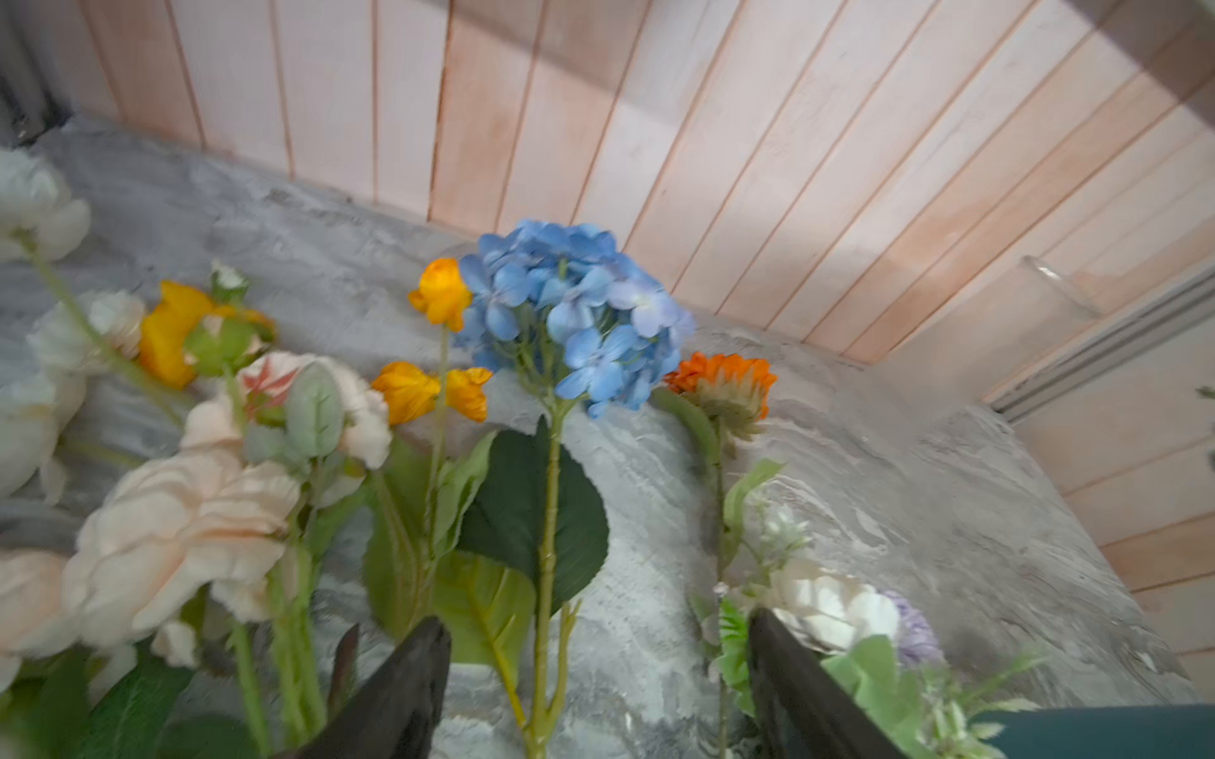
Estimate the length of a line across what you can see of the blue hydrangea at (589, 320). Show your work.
True span ~ 13.9 cm
Edges: (463, 258), (677, 364)
Span in the image = sqrt((677 - 463)**2 + (364 - 258)**2) = 239 px
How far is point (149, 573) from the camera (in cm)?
14.6
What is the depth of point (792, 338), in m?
0.582
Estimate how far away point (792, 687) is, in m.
0.071
